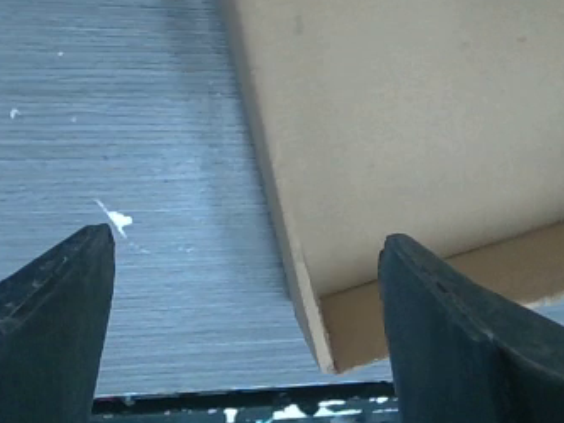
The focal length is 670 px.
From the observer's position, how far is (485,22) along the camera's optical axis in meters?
0.32

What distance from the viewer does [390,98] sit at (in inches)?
12.69

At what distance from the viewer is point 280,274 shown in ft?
1.13

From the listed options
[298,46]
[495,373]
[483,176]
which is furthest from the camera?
[483,176]

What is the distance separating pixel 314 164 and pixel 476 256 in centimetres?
10.5

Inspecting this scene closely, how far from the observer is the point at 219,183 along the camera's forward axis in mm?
320

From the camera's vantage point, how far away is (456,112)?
33.3 cm

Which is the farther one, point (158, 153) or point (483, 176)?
point (483, 176)

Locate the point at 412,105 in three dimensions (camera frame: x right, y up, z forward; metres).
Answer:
(0.064, 0.052, 0.326)

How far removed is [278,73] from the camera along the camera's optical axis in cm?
30.5

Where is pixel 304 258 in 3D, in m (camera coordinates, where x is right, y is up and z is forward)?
(0.010, -0.021, 0.315)

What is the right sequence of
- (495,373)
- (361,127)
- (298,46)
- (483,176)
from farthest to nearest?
(483,176)
(361,127)
(298,46)
(495,373)

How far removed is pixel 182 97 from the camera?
0.30 meters

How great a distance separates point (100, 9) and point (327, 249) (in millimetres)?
161

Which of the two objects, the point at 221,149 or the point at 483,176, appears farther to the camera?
the point at 483,176

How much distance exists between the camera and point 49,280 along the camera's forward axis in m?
0.11

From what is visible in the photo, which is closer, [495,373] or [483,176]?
[495,373]

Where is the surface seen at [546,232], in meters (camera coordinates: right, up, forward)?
(0.143, -0.011, 0.367)

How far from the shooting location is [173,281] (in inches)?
13.14

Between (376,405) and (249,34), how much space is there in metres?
0.22

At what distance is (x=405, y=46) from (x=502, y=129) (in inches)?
2.77

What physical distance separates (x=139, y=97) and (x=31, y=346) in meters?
0.21

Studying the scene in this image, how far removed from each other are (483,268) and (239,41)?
17.4 centimetres
